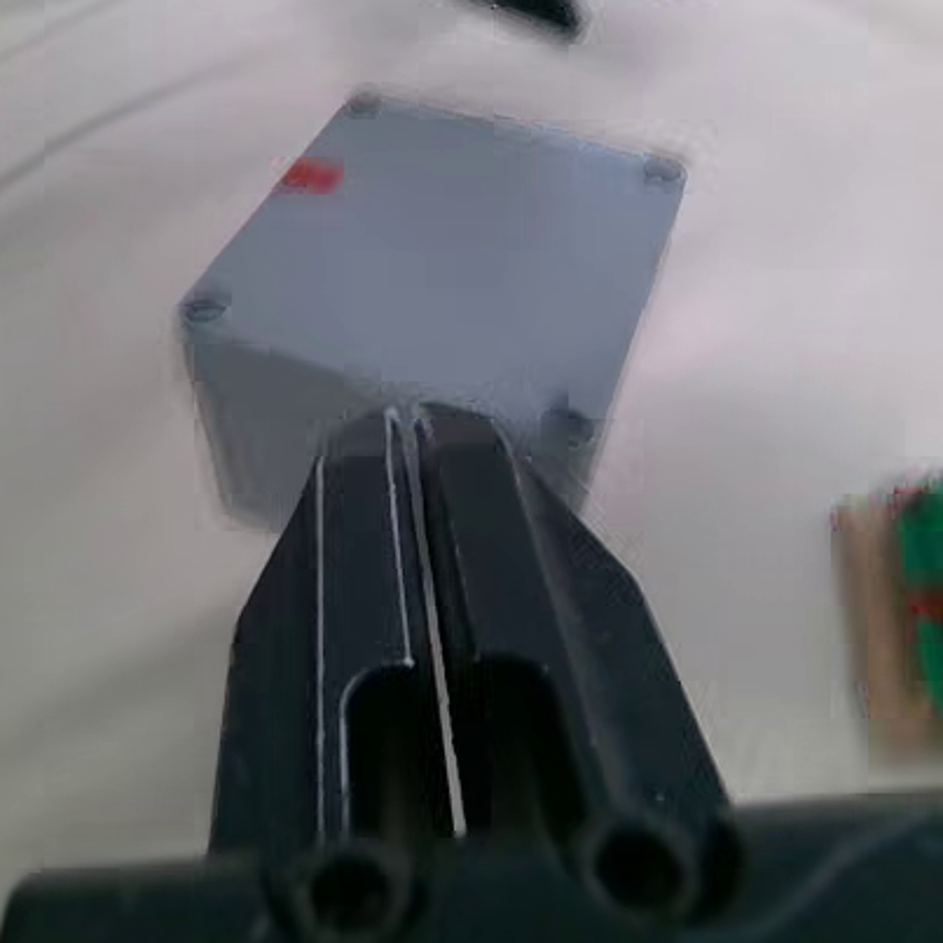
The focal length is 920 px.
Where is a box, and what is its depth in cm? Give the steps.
Position in the image: (436, 288)
Edge pixels: (202, 276), (618, 378)
Span in pixels = sqrt((618 - 202)^2 + (378 - 276)^2) = 428 px
Real span: about 6.3 cm
Distance from the camera = focal length * real span / span in pixels = 920 * 6.3 / 428 = 13.5 cm
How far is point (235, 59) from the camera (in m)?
0.287
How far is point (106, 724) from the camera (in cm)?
14.9
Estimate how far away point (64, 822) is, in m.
0.139
